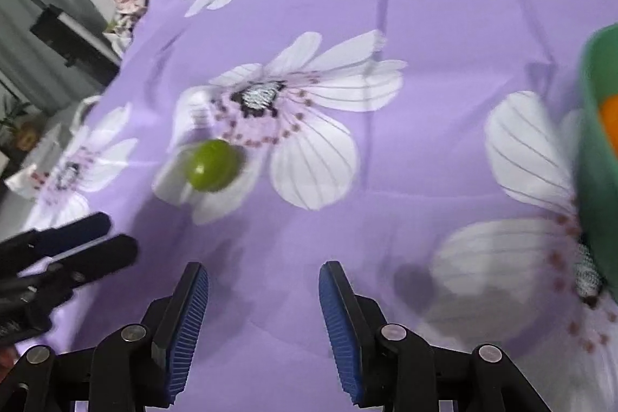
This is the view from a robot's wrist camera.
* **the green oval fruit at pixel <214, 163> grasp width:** 43 mm.
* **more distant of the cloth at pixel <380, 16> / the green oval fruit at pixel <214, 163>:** The cloth.
